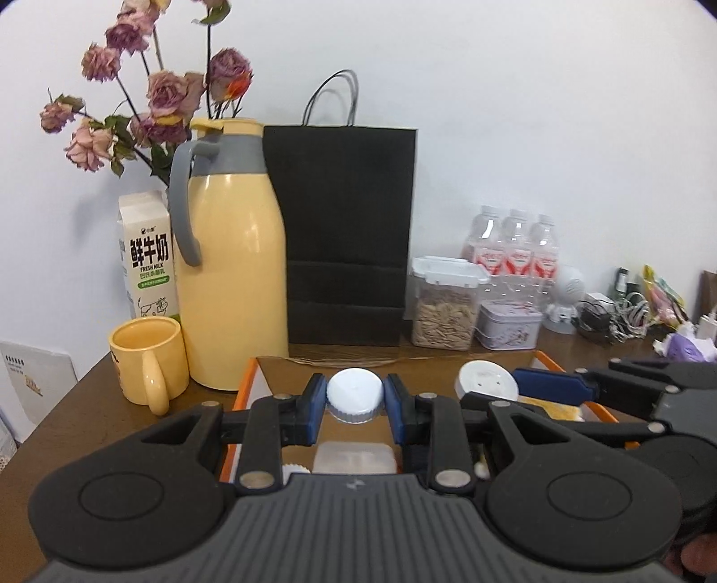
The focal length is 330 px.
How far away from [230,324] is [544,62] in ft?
2.409

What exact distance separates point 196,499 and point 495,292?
59.2 cm

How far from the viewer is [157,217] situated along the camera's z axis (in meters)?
0.400

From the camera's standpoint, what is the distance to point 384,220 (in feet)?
1.511

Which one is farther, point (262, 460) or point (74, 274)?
point (74, 274)

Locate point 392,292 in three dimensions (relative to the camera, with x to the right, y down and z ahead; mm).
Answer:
(53, -11, 493)

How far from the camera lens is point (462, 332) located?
0.498 metres

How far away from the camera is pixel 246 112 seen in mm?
496

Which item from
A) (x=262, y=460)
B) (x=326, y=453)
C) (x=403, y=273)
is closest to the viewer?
(x=262, y=460)

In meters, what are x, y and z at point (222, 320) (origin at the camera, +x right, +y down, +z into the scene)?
(-0.147, 0.023, 0.347)

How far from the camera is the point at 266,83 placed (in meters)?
0.480

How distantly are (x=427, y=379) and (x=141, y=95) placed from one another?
0.702 metres

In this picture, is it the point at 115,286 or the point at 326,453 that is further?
the point at 115,286

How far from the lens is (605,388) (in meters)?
0.137

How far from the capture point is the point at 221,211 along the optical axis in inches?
12.46

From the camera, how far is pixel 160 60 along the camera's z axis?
1.439 ft

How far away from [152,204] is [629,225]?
96.4 cm
